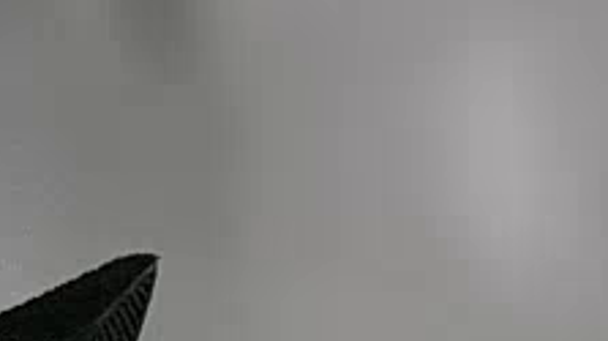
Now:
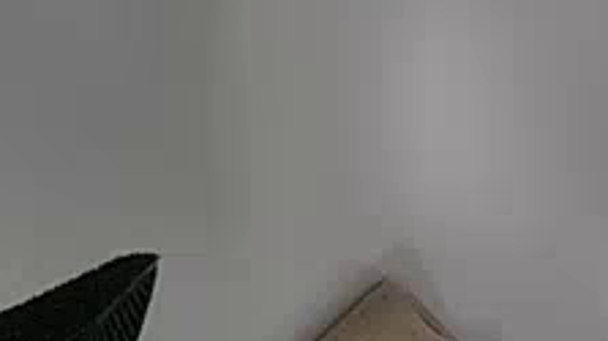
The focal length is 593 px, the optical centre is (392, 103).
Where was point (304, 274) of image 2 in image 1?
out of view
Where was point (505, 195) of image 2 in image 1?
[552, 280]
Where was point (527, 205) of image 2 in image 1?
[578, 291]
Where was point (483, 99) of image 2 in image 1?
[525, 172]
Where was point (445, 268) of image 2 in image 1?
out of view
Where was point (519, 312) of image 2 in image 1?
out of view
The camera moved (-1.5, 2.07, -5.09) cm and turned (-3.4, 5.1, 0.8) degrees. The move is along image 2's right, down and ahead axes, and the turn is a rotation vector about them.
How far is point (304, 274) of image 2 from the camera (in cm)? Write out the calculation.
Same point in image 1: out of view, so can't triangulate
Depth by eye ≈ 36.3 cm
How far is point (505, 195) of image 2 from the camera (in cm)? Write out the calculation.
Same point in image 1: (552, 280)
Lens distortion: small
Without the rotation = (552, 280) rotated by (3.4, -5.1, -0.8) degrees = (497, 237)
Parallax in y = 237 − 195 = 42 px
Pixels from centre = 237 − 103 = 134 px
Depth = (focal length × move down − pixels from centre × move ahead) ÷ parallax = (593 × 2.07 − 134 × (-5.09)) ÷ 42 = (1227.51 − (-682.06)) ÷ 42 = 1909.57 ÷ 42 = 45.5 cm
